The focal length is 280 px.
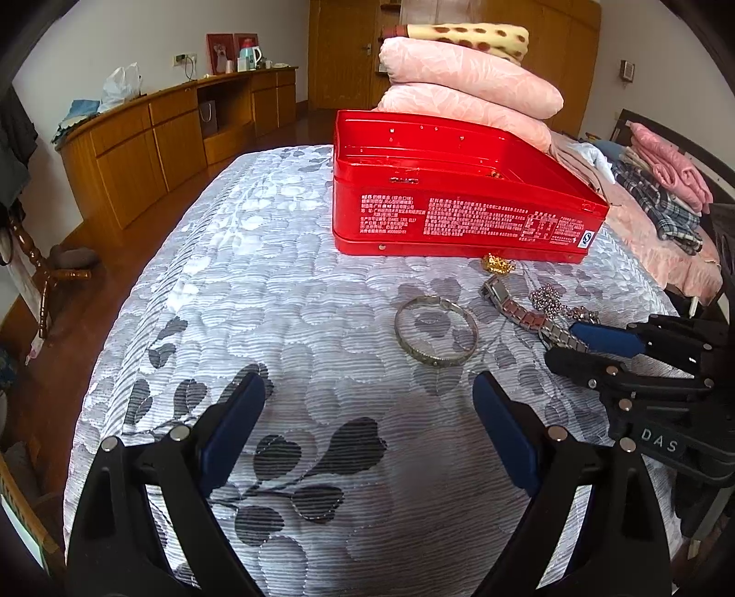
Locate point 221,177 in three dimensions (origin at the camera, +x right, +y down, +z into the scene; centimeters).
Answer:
(-18.7, -15.8, 29.6)

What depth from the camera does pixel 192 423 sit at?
107 millimetres

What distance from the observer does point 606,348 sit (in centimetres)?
13.4

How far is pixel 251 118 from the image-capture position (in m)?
1.705

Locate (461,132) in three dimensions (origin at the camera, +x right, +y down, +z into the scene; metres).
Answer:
(0.128, -0.235, 0.327)

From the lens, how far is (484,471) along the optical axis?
102mm

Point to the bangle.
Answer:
(435, 337)

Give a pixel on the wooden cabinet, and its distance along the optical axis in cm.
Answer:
[152, 147], 95.3 cm

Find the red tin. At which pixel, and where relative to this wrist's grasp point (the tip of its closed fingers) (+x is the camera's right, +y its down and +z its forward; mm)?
[460, 216], offset (61, -93, 48)

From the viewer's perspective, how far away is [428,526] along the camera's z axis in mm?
86

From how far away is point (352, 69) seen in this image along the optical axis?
2.770 metres

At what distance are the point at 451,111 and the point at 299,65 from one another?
130.86 inches

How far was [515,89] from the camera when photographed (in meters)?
0.633

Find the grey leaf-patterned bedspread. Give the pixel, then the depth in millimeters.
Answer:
(285,294), 167 millimeters

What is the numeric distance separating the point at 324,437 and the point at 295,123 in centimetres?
303.5

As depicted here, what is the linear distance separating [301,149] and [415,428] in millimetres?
387

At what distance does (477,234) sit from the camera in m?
0.190

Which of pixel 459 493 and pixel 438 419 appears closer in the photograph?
pixel 459 493

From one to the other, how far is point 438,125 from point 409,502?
39.8cm

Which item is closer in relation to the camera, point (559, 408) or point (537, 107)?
point (559, 408)

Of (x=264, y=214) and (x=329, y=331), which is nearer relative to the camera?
(x=329, y=331)
